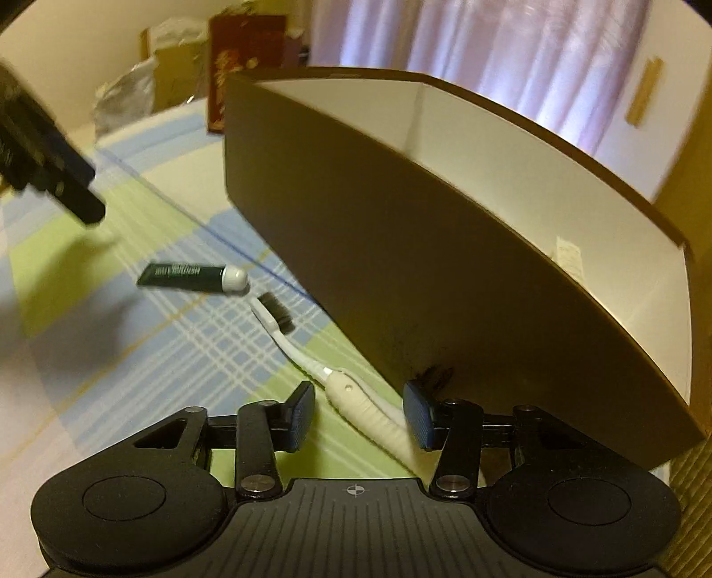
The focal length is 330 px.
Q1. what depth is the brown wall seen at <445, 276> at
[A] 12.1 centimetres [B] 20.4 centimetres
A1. A

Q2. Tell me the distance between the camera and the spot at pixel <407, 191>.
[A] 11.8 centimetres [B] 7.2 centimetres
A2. A

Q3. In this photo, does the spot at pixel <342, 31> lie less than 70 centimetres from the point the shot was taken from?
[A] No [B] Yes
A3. A

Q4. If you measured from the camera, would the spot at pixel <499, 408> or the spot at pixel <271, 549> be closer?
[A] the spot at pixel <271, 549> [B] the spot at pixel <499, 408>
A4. A

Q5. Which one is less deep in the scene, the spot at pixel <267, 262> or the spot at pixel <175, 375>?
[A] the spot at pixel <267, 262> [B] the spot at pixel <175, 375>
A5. B

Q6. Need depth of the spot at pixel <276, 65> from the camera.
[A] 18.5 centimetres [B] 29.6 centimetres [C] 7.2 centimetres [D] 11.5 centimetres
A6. B

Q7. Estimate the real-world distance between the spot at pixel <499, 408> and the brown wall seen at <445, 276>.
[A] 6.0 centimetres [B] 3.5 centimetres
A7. A

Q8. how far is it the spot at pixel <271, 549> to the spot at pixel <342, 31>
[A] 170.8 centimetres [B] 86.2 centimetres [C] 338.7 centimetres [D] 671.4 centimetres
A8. A

